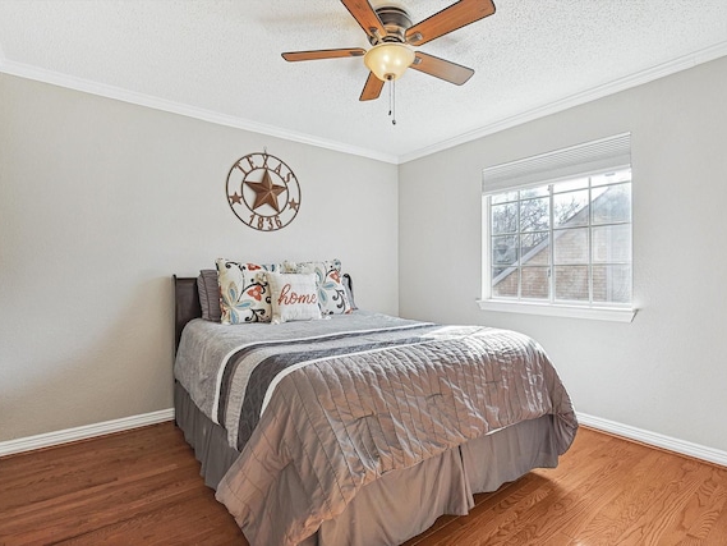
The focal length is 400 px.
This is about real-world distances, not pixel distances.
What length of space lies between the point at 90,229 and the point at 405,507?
2.62 metres

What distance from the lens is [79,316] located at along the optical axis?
272 centimetres

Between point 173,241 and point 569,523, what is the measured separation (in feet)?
9.88

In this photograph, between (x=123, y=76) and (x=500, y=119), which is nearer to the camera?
(x=123, y=76)

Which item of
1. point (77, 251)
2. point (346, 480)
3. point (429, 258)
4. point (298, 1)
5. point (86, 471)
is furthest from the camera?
point (429, 258)

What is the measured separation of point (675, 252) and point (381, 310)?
262 centimetres

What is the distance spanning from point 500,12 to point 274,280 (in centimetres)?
212

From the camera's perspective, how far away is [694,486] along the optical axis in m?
2.02

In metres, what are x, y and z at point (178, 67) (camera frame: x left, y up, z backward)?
(1.15, 1.27, -2.52)

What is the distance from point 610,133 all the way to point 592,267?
937 mm

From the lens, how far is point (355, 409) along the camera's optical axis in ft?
4.75

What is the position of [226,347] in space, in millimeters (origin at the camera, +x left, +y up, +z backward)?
(707, -385, -2104)

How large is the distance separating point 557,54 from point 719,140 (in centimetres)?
105

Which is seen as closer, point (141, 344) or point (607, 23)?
point (607, 23)

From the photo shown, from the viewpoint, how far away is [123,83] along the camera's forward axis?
275 centimetres

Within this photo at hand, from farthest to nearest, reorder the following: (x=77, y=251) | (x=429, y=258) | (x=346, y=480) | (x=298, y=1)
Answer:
(x=429, y=258)
(x=77, y=251)
(x=298, y=1)
(x=346, y=480)

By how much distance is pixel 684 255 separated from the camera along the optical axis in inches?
94.3

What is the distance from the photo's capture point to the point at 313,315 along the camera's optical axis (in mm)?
2955

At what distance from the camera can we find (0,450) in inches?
96.2

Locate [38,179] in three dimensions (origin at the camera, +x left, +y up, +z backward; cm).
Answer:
(204, 59, -259)

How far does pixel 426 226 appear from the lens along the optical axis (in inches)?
164

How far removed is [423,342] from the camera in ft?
6.40

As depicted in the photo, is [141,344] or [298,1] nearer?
[298,1]
